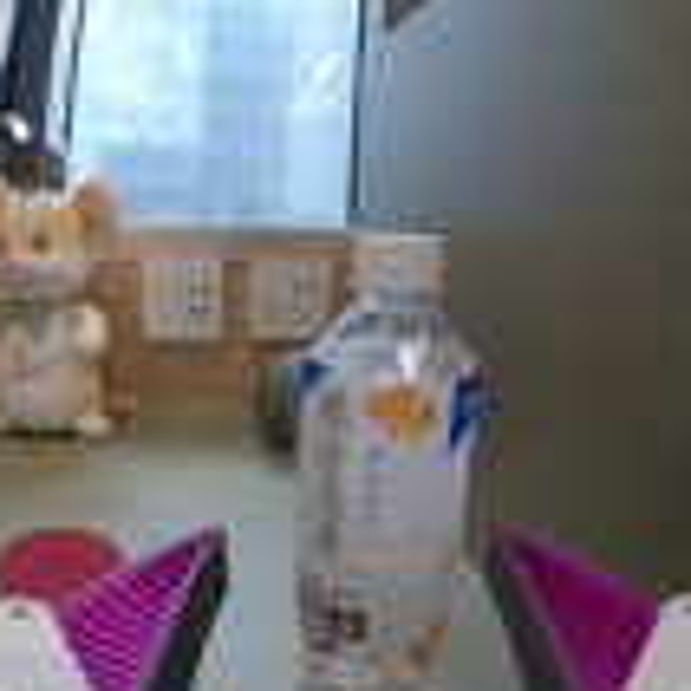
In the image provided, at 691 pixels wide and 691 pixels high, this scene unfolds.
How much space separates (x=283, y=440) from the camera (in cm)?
53.7

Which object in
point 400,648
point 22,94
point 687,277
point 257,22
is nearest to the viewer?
point 687,277

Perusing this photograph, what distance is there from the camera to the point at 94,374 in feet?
1.73

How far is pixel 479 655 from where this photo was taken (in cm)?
27.2

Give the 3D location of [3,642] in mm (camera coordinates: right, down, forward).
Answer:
(-63, 57, 81)

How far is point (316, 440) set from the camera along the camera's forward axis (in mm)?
190

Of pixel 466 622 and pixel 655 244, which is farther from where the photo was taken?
pixel 466 622

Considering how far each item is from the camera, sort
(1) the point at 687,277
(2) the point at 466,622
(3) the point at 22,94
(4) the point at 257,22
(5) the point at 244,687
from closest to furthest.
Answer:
(1) the point at 687,277 < (5) the point at 244,687 < (2) the point at 466,622 < (3) the point at 22,94 < (4) the point at 257,22

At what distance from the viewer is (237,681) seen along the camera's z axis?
24.6 cm

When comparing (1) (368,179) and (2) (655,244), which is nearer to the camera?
(2) (655,244)

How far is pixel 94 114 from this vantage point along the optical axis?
109.5cm

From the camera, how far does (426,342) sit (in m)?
0.18

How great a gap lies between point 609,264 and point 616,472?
9.0 cm

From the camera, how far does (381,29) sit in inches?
42.93

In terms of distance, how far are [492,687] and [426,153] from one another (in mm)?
367

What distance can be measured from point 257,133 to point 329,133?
0.17 m

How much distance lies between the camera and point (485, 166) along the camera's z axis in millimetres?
327

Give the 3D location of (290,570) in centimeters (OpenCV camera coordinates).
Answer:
(-3.6, 14.7, 35.0)

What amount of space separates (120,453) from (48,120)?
82.7 cm

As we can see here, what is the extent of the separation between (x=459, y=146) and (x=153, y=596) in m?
0.33

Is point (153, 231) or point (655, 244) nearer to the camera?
point (655, 244)

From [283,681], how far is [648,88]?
0.31 m

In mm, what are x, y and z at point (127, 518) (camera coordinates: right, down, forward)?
(-163, 131, 393)
